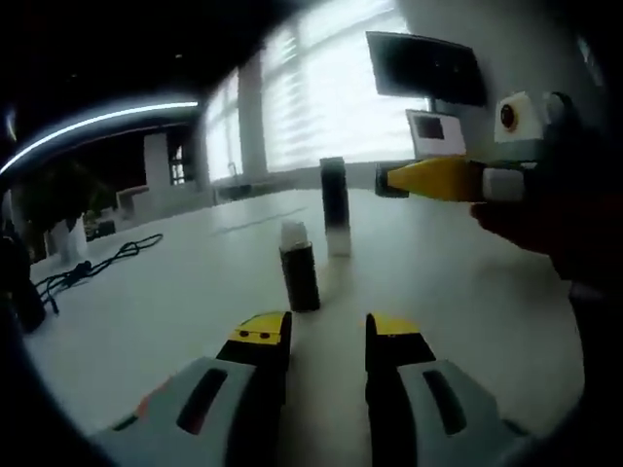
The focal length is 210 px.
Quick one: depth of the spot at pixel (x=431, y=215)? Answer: 1.4 ft.
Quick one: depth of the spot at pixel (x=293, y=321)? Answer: 0.5 ft.
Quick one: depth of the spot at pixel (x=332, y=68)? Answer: 4.4 ft.
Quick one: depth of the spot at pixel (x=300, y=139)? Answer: 5.9 ft.
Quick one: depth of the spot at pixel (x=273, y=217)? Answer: 1.8 ft.
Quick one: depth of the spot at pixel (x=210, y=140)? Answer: 10.6 ft.
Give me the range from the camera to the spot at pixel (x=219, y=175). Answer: 10.5 ft.
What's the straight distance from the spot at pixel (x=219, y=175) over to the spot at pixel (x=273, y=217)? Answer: 10.5 ft.
